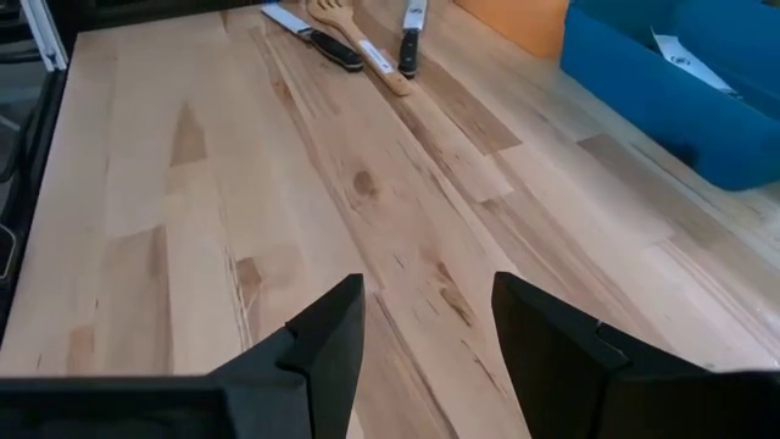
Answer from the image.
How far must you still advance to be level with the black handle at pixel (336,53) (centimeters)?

The approach depth from the fingertips to the black handle at pixel (336,53) is about 40.8 cm.

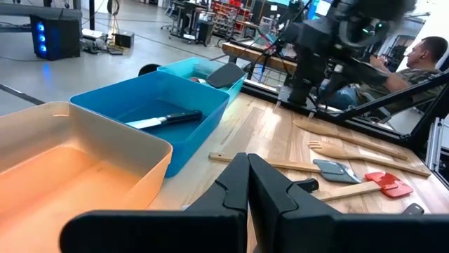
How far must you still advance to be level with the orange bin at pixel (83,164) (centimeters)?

The approach depth from the fingertips to the orange bin at pixel (83,164) is about 17.5 cm.

